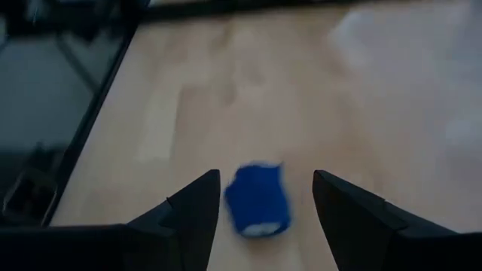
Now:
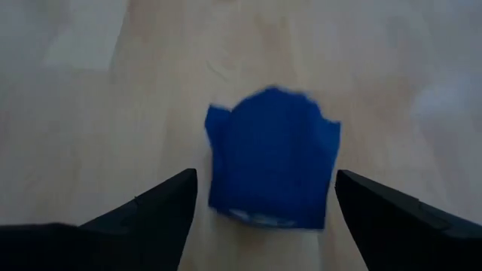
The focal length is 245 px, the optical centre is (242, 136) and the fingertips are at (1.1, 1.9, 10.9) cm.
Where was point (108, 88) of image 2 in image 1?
[169, 169]
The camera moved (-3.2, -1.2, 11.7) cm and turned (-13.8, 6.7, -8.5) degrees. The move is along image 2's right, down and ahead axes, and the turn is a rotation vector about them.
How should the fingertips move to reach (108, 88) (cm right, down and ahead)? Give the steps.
In image 1: (169, 169)
Lens distortion: small
Without the rotation = (169, 169) rotated by (13.8, -6.7, 8.5) degrees = (136, 96)
Disparity in x = 136 - 108 = 28 px
Pixels from centre = 136 - 242 = -106 px
Depth = (focal length × move right - pixels from centre × move ahead) / disparity = (245 × (-3.2) - (-106) × 11.7) / 28 = (-784 - (-1240.2)) / 28 = 456.2 / 28 = 16.3 cm
Right of the camera = (x - centre x) × depth / focal length = (108 - 242) × 16.3 / 245 = -8.9 cm
Down from the camera = (y - centre y) × depth / focal length = (88 - 136) × 16.3 / 245 = -3.2 cm
Offset = (right, down, depth) - fingertips = (-8.9, -3.2, 16.3) - (1.1, 1.9, 10.9) = (-10.0, -5.1, 5.4) cm
Between the fingers? no
